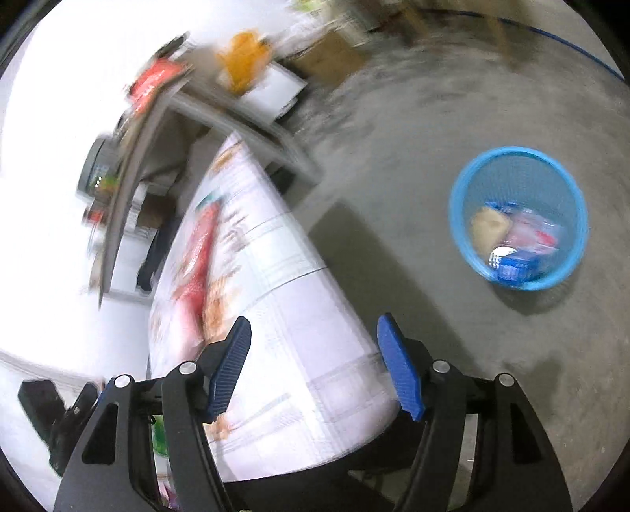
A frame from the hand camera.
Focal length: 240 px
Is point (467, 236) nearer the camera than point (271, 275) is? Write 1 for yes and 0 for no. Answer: 0
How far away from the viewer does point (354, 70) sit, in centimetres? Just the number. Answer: 103
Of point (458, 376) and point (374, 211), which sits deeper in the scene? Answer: point (374, 211)
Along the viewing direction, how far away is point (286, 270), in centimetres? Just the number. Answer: 23
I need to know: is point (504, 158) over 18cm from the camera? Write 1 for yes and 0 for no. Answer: 1
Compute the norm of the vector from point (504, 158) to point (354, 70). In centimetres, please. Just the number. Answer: 113
